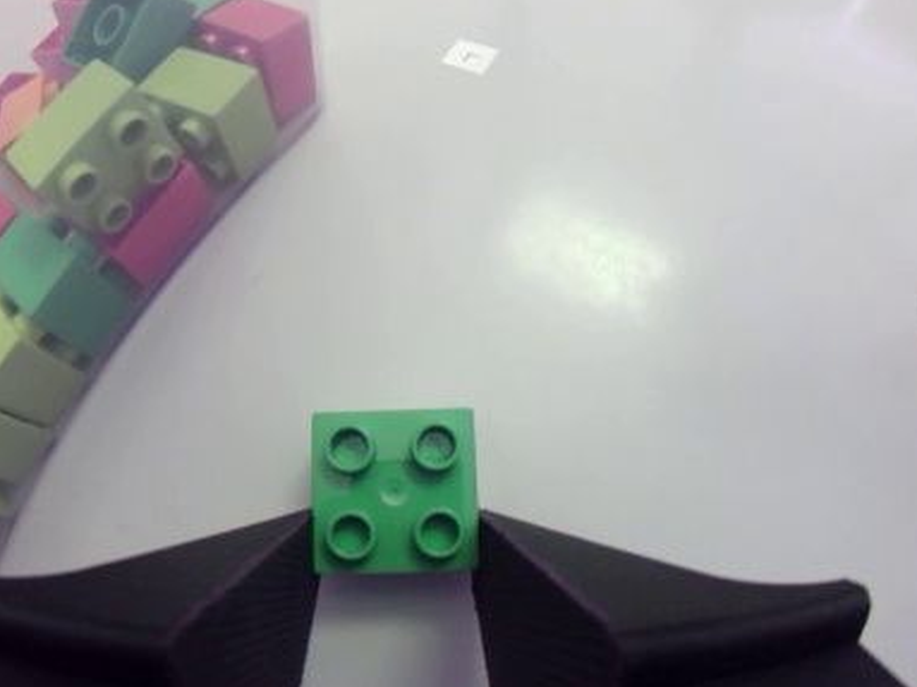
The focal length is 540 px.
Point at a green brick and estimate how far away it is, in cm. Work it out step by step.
Position in the image: (393, 458)
Opposite edges: (311, 494), (474, 489)
Span in pixels = sqrt((474 - 311)^2 + (494 - 489)^2) = 163 px
Physical span ≈ 3.1 cm
Depth = focal length * physical span / span in pixels = 540 * 3.1 / 163 = 10.3 cm
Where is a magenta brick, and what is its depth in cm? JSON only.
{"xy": [147, 247], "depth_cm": 12.4}
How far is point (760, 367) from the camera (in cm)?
12.1
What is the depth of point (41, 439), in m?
0.121
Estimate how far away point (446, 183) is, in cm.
14.4
